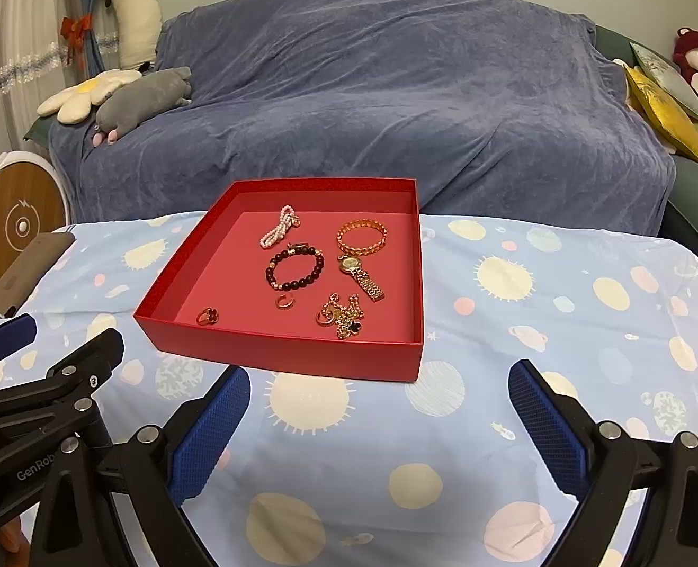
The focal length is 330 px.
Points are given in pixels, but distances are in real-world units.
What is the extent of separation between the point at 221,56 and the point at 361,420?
1.496 meters

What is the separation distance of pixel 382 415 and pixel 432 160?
0.674 meters

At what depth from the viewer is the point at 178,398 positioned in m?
0.232

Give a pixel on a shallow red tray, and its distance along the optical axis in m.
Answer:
(281, 347), 0.224 m

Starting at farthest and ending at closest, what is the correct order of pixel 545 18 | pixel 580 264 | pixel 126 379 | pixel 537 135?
pixel 545 18 → pixel 537 135 → pixel 580 264 → pixel 126 379

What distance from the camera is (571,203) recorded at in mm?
716

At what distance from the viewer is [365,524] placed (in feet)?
0.535

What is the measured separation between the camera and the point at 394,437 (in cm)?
20.8

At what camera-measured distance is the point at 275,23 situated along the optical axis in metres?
0.982

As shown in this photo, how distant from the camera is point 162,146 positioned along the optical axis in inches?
31.80

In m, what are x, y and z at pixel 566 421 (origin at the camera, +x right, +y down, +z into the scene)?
(0.058, 0.038, 0.068)

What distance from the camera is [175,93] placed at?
1.003m

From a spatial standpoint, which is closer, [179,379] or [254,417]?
[254,417]

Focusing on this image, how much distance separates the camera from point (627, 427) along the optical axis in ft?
0.570

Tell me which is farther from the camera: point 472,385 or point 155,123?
point 155,123

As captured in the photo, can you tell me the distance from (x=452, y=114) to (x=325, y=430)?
0.820 metres

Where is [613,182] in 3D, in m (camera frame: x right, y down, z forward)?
(0.748, -0.283, 0.668)

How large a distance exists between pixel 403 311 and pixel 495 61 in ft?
3.744
